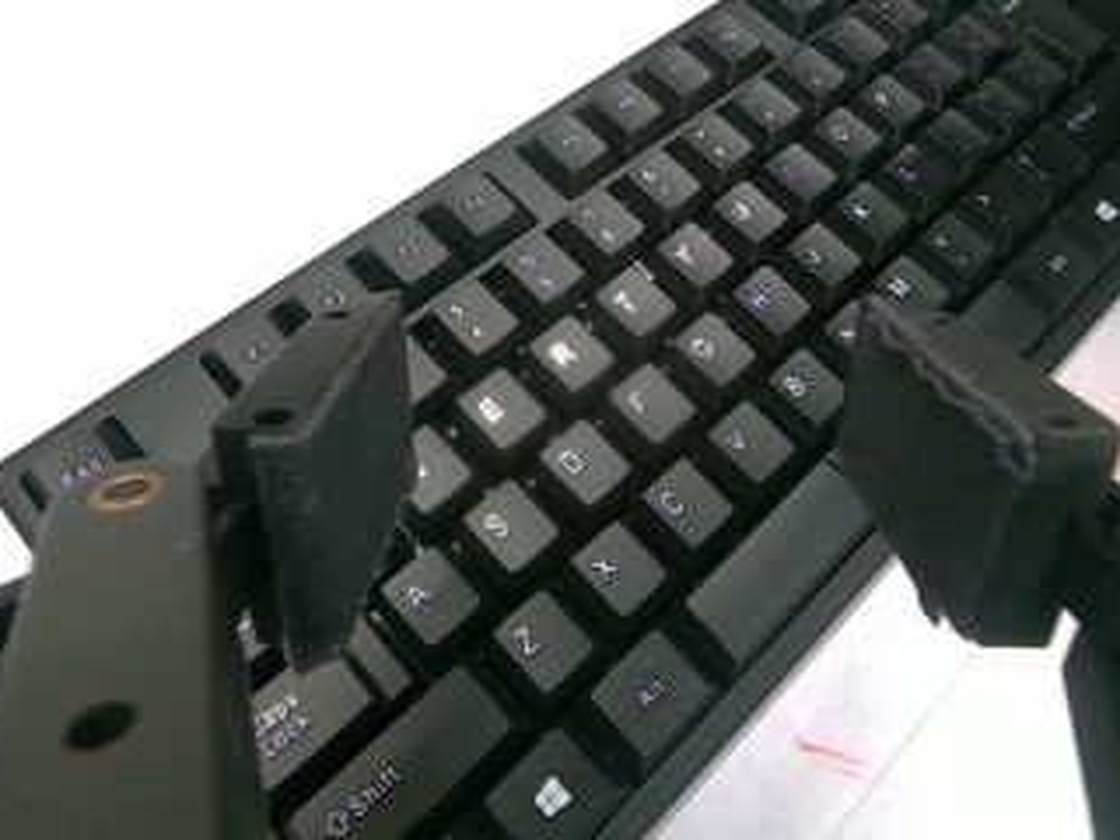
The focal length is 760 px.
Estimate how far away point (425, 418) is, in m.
0.150
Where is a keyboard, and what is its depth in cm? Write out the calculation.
Pixel: (950, 155)
Opposite edges: (558, 107), (867, 582)
Apparent size = √((867 - 558)² + (582 - 107)²) = 567 px
Physical size ≈ 13.0 cm
Distance from the camera = focal length · physical size / apparent size = 760 · 13.0 / 567 = 17.4 cm
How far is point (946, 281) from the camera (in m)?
0.176
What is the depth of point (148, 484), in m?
0.075
